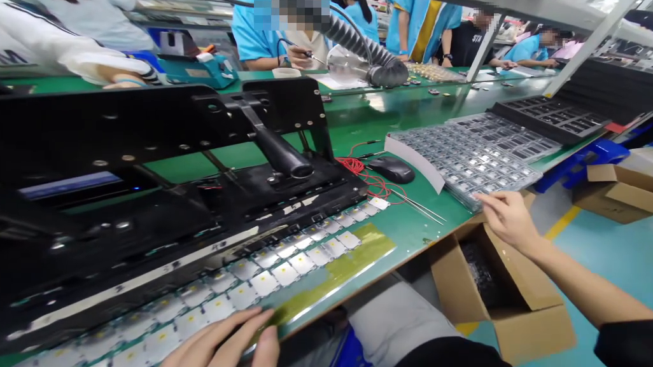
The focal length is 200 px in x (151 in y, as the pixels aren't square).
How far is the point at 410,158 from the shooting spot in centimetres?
40.4

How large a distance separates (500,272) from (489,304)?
0.170m

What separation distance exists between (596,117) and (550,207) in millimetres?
1023

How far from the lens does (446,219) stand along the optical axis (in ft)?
1.019

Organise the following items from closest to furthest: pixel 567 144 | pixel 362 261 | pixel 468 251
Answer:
1. pixel 362 261
2. pixel 567 144
3. pixel 468 251

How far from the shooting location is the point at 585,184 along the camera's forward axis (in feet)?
2.633

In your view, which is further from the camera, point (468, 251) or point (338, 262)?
point (468, 251)

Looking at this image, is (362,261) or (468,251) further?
(468,251)

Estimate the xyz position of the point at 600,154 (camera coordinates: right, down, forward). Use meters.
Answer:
(1.761, -0.247, 0.742)

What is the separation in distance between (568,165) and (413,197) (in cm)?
136.7

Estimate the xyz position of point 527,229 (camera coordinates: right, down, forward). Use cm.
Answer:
(29.4, 10.0, 22.2)

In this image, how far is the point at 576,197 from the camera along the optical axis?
869mm

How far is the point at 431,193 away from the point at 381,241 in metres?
0.159

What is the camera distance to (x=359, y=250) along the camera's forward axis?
305 millimetres

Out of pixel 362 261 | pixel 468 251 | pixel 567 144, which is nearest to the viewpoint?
pixel 362 261

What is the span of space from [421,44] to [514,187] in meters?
1.490

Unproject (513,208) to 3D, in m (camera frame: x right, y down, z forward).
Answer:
(0.279, 0.057, 0.234)

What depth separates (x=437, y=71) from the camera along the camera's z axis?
2.922 feet

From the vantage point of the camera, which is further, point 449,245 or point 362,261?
point 449,245

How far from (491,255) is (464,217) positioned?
0.779m

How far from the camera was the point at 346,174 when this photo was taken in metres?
0.352

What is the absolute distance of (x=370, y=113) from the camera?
77.5 cm

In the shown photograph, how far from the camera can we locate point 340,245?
0.315m
